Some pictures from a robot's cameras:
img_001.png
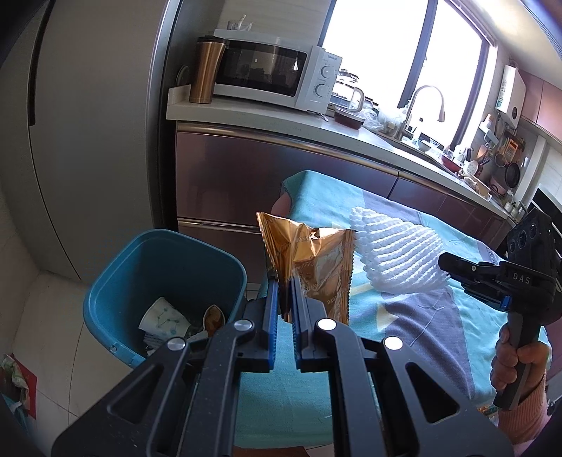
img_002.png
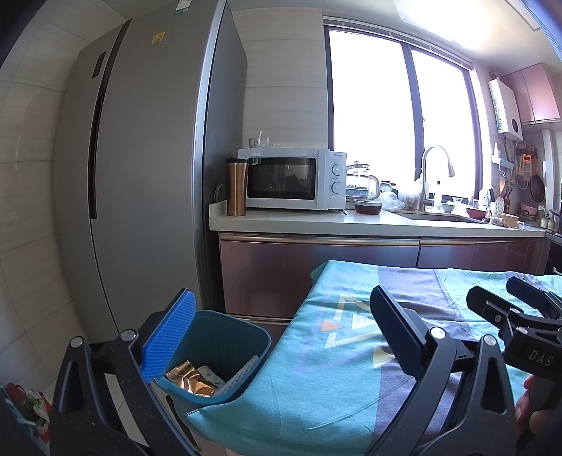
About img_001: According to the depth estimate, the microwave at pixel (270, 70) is 0.570 meters from the camera.
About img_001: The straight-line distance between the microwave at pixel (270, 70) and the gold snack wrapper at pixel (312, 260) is 0.688 meters.
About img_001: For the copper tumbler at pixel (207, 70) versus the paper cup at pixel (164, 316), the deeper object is the copper tumbler.
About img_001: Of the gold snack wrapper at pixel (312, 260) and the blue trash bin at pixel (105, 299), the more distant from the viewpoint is the blue trash bin.
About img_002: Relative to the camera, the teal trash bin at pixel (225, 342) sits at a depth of 0.381 meters.
